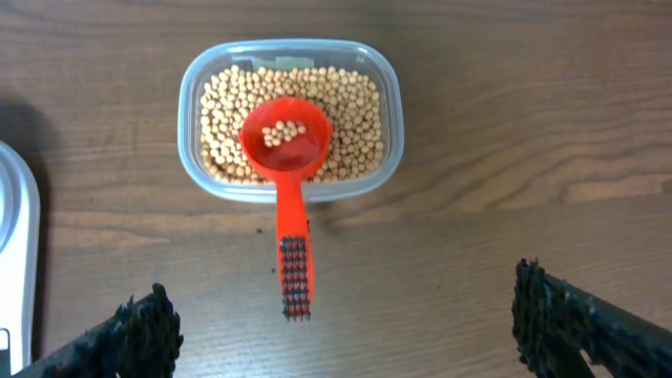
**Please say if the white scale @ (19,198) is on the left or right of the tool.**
Left.

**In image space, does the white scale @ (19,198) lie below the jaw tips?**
No.

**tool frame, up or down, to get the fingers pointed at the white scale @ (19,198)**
Down.

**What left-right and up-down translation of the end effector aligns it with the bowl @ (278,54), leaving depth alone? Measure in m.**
Left by 0.042 m, up by 0.056 m.

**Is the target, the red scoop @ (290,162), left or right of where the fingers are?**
Left.

